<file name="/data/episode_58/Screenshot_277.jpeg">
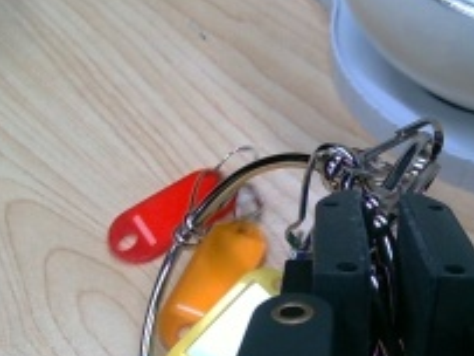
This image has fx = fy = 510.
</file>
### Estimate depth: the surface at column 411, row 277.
8.4 cm

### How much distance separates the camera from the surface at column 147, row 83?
23.6 cm

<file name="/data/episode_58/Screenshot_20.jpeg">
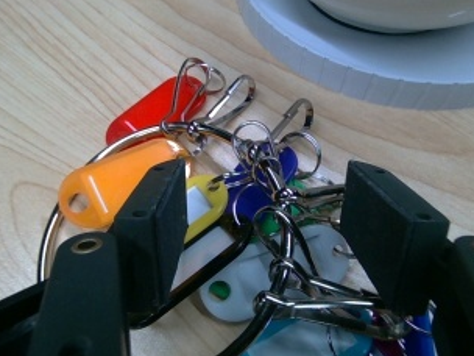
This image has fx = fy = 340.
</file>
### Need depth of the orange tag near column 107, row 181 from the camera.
11.2 cm

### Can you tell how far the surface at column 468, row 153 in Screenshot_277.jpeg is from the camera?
16.8 cm

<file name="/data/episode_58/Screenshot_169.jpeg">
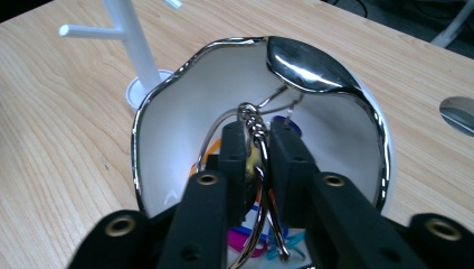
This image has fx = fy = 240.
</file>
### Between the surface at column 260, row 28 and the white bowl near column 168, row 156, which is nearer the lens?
The white bowl near column 168, row 156

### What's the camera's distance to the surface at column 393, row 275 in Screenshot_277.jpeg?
9.5 cm

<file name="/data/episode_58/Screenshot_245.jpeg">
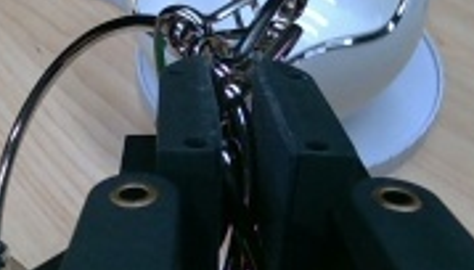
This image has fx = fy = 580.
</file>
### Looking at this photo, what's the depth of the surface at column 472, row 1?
38.6 cm

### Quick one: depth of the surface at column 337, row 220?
8.1 cm

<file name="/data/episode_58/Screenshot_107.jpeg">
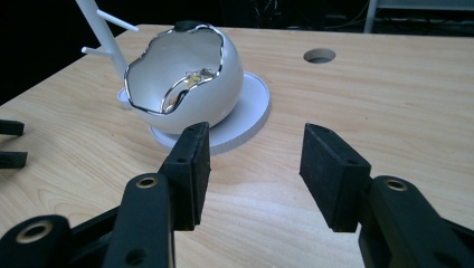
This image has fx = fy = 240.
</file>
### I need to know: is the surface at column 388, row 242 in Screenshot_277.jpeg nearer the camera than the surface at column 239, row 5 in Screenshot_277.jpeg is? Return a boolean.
True

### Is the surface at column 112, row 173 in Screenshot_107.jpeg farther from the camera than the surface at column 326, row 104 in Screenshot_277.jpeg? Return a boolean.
True

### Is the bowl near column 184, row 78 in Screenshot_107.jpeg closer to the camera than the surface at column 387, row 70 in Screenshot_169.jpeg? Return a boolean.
False

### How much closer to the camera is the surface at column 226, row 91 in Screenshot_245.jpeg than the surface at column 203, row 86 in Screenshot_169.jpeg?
4.6 cm

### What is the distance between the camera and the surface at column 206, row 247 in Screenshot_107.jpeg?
21.1 cm

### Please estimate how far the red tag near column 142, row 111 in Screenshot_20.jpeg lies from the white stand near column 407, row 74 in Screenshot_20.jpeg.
10.6 cm

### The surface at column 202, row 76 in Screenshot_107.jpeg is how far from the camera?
30.9 cm

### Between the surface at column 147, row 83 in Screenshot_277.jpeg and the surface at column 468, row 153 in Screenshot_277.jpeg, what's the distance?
13.9 cm

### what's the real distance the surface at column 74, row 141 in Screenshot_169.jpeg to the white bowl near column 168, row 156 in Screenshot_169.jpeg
13.6 cm

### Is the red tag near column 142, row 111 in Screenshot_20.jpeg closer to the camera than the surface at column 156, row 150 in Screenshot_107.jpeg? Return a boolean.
True

